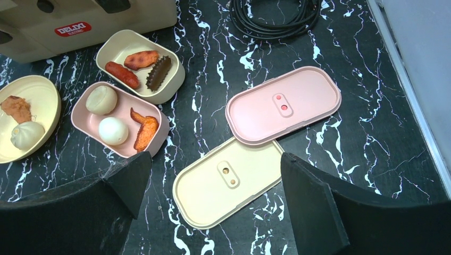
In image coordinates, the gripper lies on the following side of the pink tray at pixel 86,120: right.
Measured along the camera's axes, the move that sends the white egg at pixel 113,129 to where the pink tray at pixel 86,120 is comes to 0.083 meters left, 0.018 meters up and 0.060 meters forward.
